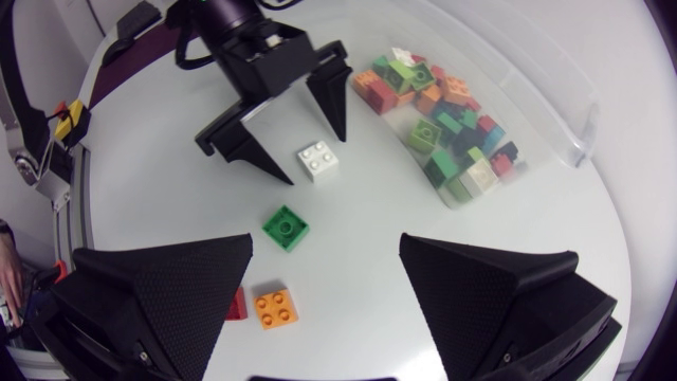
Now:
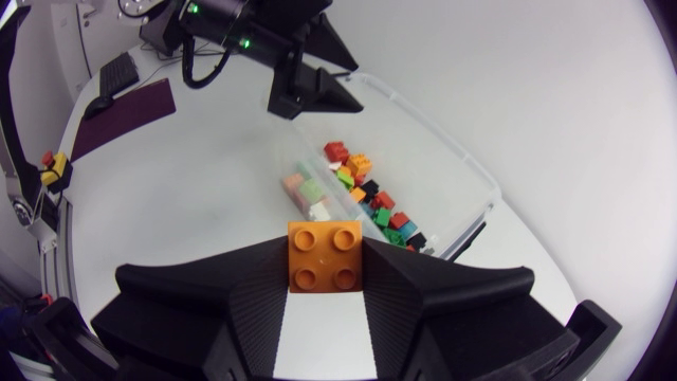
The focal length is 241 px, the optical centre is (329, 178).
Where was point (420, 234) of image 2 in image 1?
[511, 143]
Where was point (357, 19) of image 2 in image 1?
out of view
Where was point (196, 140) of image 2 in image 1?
hidden
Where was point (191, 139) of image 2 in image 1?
hidden
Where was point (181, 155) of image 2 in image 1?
[218, 67]
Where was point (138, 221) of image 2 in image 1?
[167, 145]
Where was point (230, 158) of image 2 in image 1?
hidden
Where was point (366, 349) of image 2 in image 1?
hidden
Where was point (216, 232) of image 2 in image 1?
[270, 140]
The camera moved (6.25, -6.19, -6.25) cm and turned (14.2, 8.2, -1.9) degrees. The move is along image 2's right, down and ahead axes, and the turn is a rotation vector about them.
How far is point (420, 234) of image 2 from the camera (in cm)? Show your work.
Match in image 1: (511, 143)
Lens distortion: too large to triangulate
Depth by eye ≈ 34.9 cm
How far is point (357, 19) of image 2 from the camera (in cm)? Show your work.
Match in image 1: out of view, so can't triangulate
Depth by eye ≈ 65.3 cm
